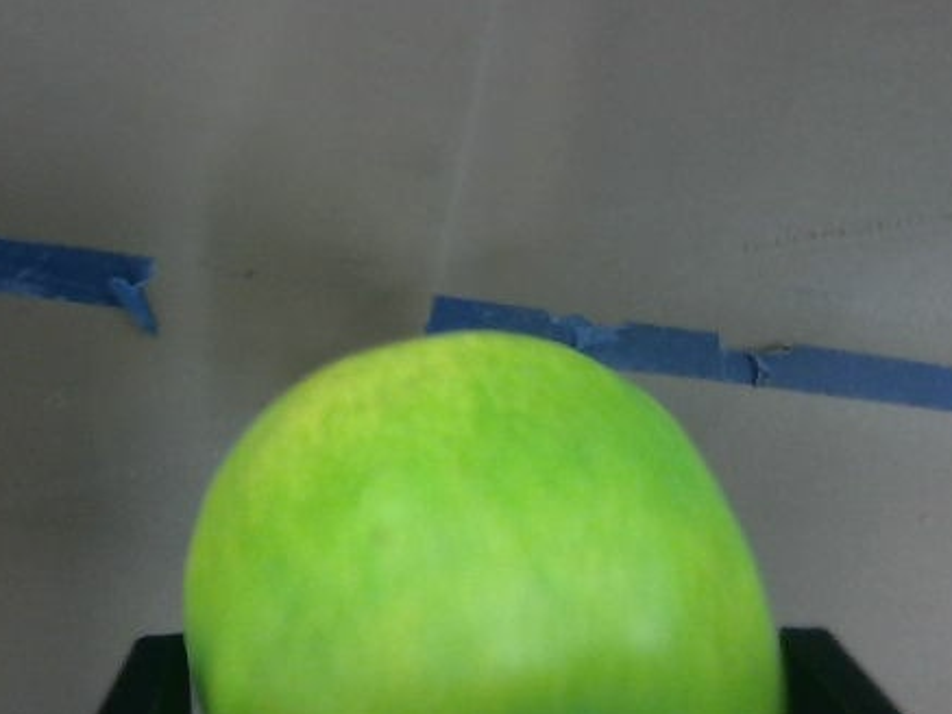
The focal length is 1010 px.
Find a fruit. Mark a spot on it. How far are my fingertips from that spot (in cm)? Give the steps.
Where the fingertips would meet: pixel (476, 656), depth ≈ 16.0 cm
Fruit: pixel (476, 597), depth ≈ 13.4 cm
Forward = object depth - fingertip depth = 13.4 - 16.0 = -2.6 cm
Right of the fingertips ≈ -0.2 cm
Down from the fingertips ≈ -1.7 cm
Straight-line distance = sqrt(forward^2 + right^2 + down^2) = sqrt((-2.6)^2 + (-0.2)^2 + (-1.7)^2) = 3.1 cm
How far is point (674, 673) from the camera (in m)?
0.14
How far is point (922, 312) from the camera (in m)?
0.20
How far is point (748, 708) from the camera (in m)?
0.14
